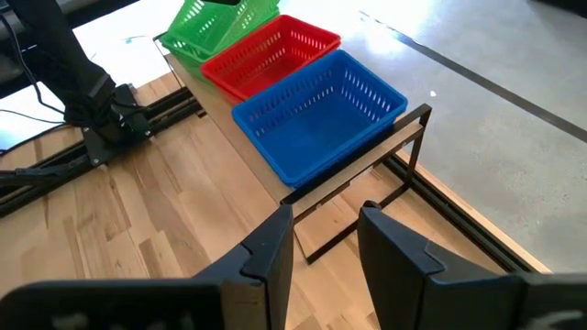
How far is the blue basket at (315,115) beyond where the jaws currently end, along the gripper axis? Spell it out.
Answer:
twelve inches
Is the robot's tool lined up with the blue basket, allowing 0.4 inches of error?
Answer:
no
